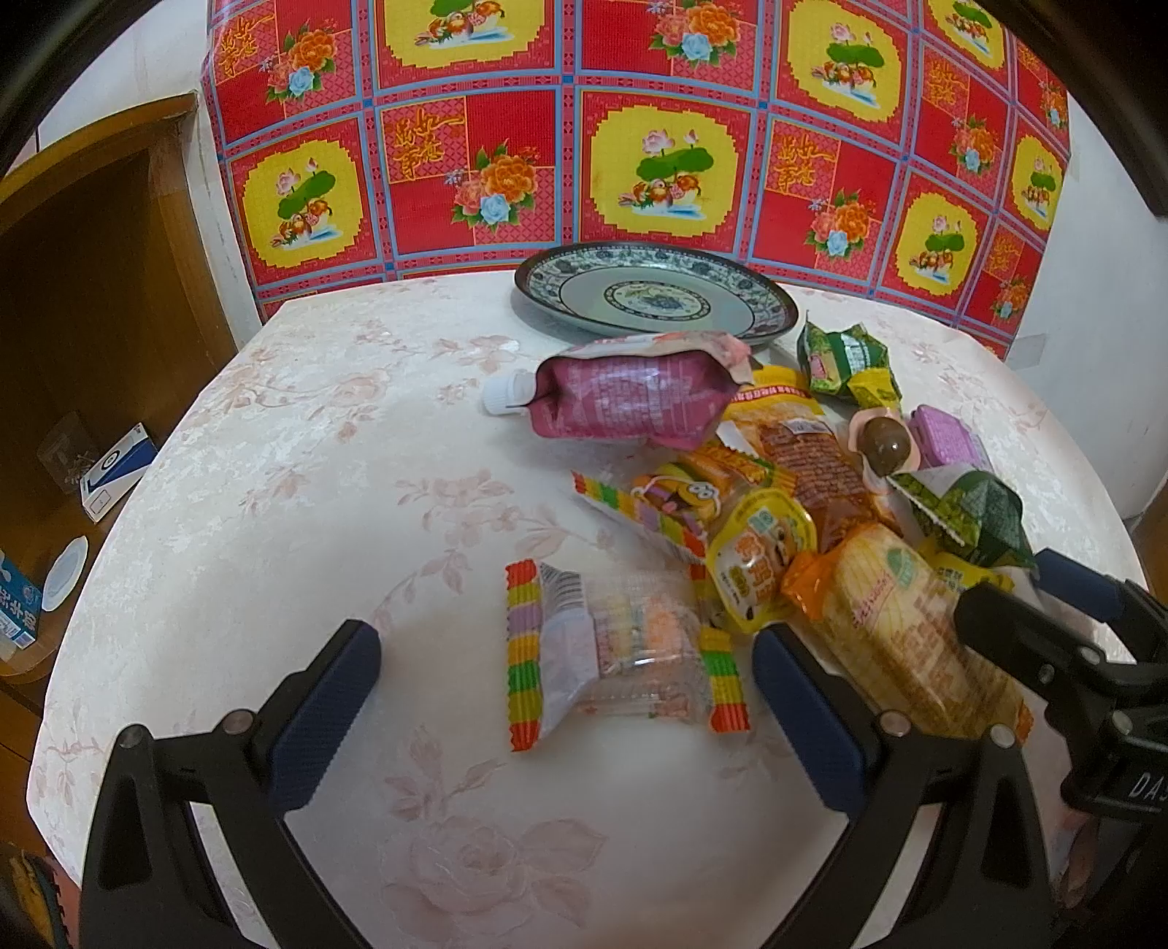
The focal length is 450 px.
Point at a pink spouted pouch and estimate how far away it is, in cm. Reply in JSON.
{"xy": [666, 387], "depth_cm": 11.5}
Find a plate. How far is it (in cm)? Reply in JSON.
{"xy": [610, 287], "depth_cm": 27.0}
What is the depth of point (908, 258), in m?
0.290
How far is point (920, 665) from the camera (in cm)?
8.3
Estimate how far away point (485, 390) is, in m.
0.191
